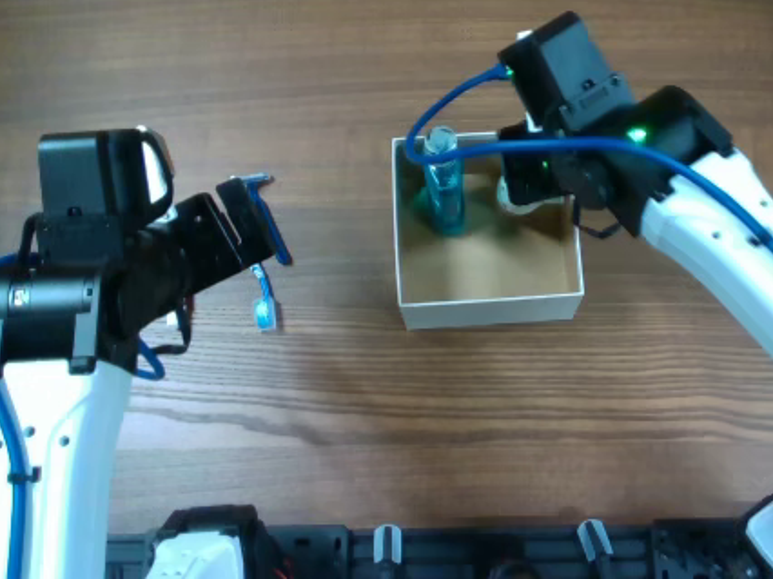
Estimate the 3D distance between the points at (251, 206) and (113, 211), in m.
0.138
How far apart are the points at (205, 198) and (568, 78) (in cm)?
28.1
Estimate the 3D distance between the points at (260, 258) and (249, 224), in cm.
2.8
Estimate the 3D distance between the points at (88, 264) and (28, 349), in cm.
5.4
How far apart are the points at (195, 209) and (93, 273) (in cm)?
17.2
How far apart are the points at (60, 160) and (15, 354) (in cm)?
12.1
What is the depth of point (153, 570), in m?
0.619
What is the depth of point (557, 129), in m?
0.614
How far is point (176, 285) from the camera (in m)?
0.577
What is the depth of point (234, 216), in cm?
63.6
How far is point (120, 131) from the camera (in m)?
0.513
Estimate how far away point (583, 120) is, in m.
0.541
